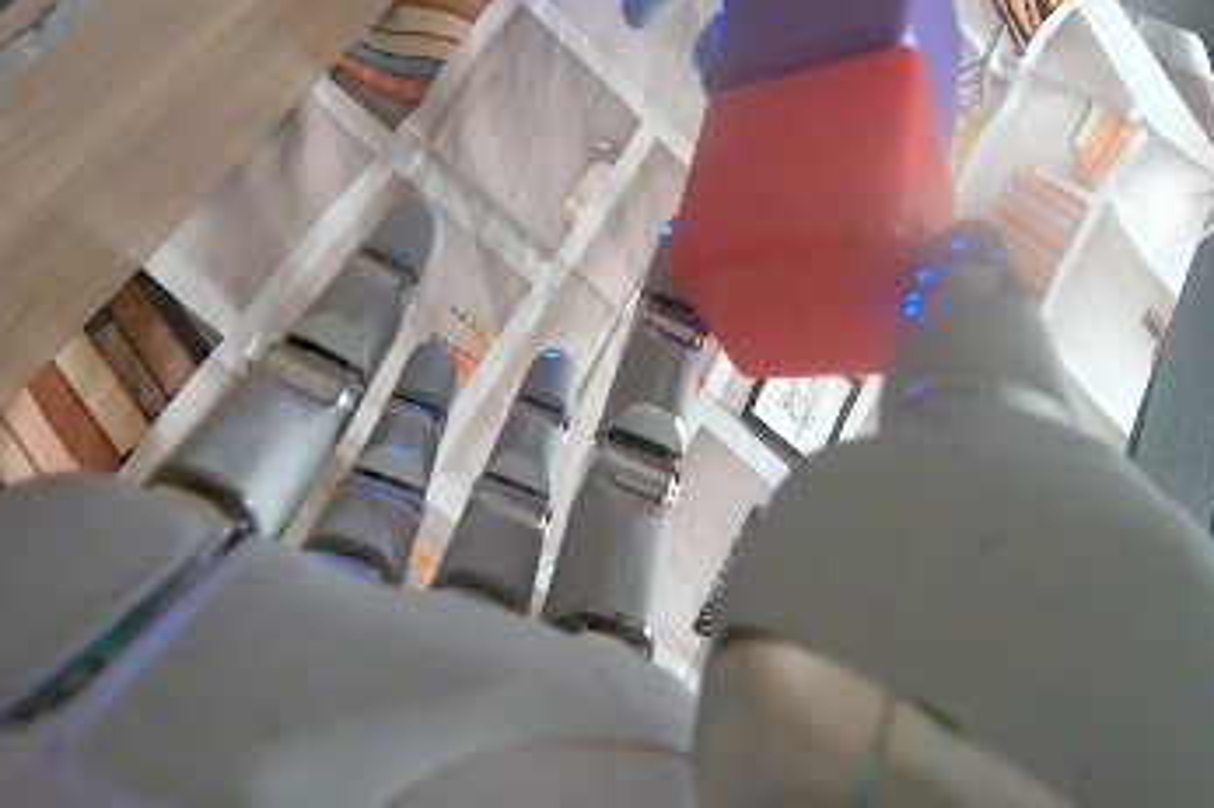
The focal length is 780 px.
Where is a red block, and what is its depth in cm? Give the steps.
Position in the image: (813, 232)
Endpoints: (673, 251), (948, 196)
Apparent size = √((948 - 673)² + (251 - 196)²) = 280 px
Actual size ≈ 4.4 cm
Distance from the camera = focal length × actual size / apparent size = 780 × 4.4 / 280 = 12.3 cm
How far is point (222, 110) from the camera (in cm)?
45.9
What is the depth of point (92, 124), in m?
0.343
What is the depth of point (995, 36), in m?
0.838
